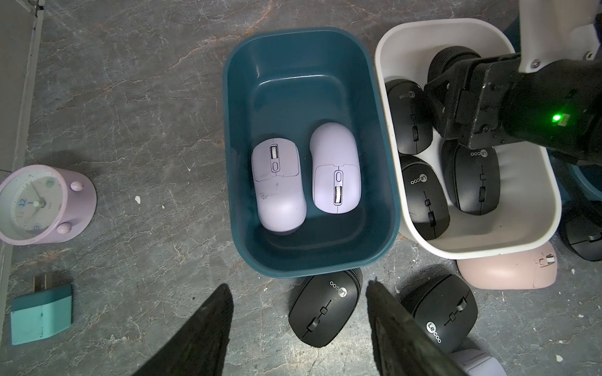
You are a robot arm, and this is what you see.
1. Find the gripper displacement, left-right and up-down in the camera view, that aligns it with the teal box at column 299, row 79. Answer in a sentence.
In the wrist camera view, aligning the jaws with the teal box at column 299, row 79 takes a move of 0.001 metres left and 0.073 metres up.
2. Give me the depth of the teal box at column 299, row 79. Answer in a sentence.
Seen from the camera, the teal box at column 299, row 79 lies at a depth of 0.293 metres.
